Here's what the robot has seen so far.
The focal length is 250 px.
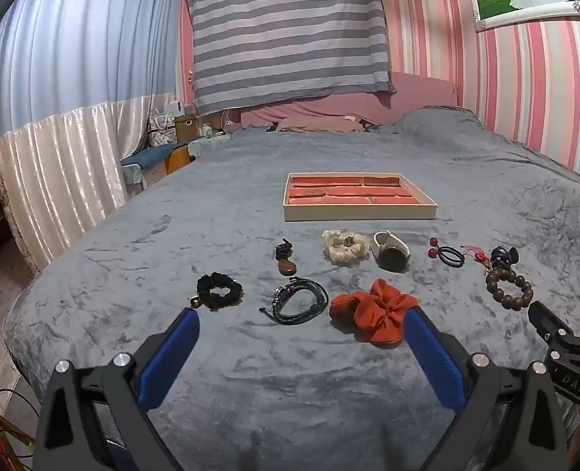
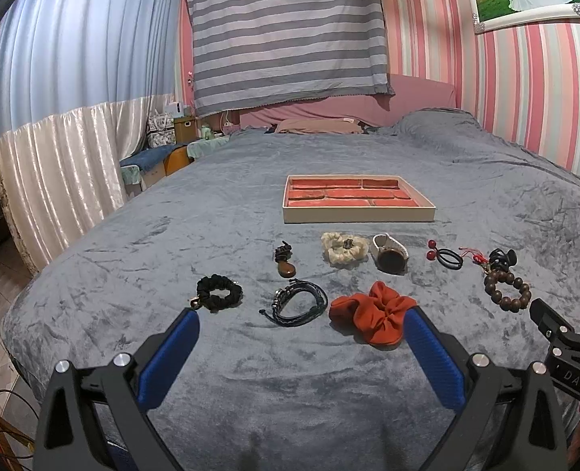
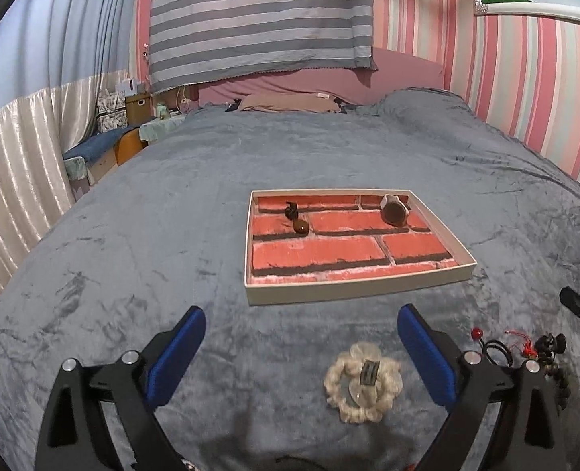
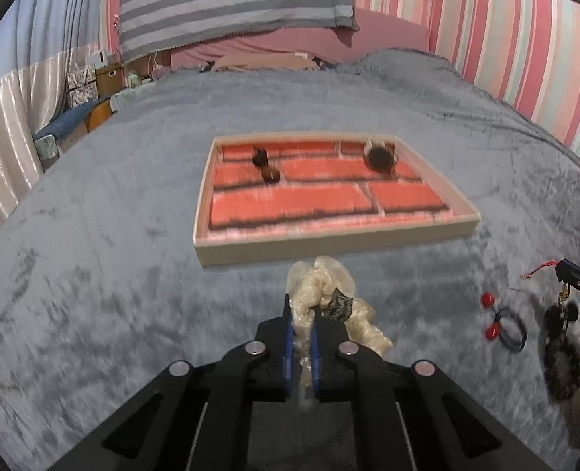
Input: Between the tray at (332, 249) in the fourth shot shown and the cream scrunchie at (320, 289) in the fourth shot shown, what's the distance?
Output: 114 mm
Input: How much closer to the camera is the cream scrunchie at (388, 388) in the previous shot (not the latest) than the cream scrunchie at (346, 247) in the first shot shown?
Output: 219 mm
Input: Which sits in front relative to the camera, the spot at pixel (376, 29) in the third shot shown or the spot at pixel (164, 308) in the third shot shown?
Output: the spot at pixel (164, 308) in the third shot shown
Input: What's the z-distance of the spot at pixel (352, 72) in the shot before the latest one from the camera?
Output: 1527 mm
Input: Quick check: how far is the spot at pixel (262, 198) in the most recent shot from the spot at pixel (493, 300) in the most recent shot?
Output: 293 mm
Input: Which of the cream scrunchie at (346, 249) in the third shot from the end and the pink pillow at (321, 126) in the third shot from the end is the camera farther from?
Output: the pink pillow
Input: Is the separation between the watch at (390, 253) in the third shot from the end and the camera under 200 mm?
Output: no
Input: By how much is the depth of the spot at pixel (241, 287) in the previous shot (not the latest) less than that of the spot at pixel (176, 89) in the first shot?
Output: 1749 mm
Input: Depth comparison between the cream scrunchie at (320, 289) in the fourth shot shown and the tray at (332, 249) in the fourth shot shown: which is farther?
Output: the tray
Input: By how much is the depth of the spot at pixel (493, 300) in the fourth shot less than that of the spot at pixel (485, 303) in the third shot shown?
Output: 84 mm
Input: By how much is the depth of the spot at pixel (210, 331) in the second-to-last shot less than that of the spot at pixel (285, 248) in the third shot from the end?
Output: 153 mm
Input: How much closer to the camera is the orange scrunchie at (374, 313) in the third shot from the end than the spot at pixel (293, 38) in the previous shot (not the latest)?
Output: 1125 mm
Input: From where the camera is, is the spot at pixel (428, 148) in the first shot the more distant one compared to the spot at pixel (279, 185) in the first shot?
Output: yes
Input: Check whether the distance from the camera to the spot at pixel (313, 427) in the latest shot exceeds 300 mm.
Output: no
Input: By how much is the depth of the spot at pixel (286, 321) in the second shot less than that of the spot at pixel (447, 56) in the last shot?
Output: 922 mm
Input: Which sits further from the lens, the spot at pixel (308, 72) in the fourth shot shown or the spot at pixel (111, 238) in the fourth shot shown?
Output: the spot at pixel (308, 72) in the fourth shot shown
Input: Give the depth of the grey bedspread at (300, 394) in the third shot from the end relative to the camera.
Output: 196 mm
